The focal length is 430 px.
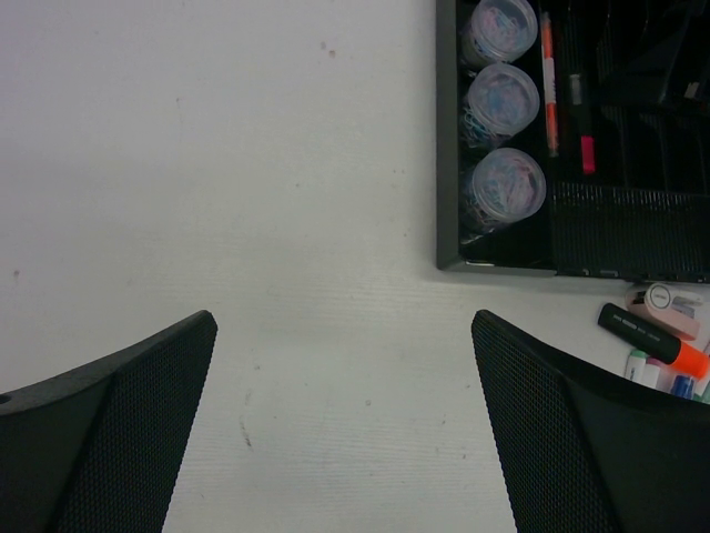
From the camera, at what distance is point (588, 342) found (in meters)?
0.388

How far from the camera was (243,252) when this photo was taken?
0.350 metres

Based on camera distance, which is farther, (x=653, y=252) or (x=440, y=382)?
(x=653, y=252)

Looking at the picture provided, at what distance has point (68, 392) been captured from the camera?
0.083 meters

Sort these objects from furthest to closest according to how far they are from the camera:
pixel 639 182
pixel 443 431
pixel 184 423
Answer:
pixel 639 182 > pixel 443 431 > pixel 184 423

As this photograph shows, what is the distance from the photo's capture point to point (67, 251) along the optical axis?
32.7 centimetres

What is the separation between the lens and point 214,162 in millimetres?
358

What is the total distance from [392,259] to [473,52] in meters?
0.195

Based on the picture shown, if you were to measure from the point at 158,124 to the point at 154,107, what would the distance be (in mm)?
16

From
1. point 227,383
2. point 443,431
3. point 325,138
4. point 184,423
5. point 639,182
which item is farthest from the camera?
point 639,182

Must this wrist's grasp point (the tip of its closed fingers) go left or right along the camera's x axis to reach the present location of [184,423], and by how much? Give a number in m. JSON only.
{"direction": "left", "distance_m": 0.045}

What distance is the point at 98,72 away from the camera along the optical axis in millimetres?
354

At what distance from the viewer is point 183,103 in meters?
0.362

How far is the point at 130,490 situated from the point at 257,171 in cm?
29.8

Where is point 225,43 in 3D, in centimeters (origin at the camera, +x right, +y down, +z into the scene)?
(-12.0, -19.9, 37.7)

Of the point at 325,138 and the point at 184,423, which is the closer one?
the point at 184,423

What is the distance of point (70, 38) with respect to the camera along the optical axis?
1.165 ft

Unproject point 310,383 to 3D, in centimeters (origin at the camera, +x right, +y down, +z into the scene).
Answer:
(-4.1, 9.0, 34.2)

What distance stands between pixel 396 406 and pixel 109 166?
0.989 feet

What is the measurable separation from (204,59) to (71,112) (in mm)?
116

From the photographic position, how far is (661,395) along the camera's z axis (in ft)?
0.253

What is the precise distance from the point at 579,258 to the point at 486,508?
0.718 ft

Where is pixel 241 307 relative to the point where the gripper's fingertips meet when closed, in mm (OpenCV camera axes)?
(-88, 5, 194)

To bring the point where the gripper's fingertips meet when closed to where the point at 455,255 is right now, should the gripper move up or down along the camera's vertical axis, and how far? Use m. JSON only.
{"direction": "up", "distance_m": 0.035}

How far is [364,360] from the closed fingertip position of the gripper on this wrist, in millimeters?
210

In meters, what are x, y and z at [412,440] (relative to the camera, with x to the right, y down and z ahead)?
(0.040, 0.137, 0.347)

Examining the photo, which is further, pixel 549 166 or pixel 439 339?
pixel 549 166
